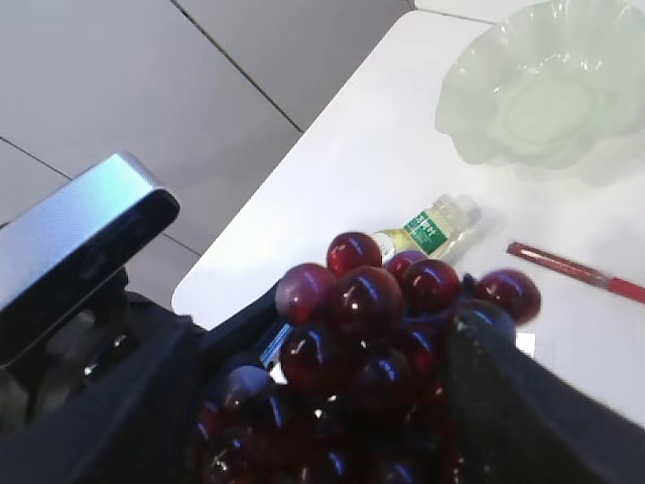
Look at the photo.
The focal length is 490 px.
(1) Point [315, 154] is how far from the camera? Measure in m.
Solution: I'd estimate 0.771 m.
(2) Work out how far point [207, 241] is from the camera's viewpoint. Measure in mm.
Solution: I'd say 1233 mm.
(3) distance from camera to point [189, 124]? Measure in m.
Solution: It's 1.043 m away.
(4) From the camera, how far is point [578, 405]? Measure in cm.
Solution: Roughly 7.8 cm.
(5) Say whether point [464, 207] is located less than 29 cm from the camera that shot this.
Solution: no
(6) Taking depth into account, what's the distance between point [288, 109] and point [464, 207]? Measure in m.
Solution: Somewhere around 0.686 m.
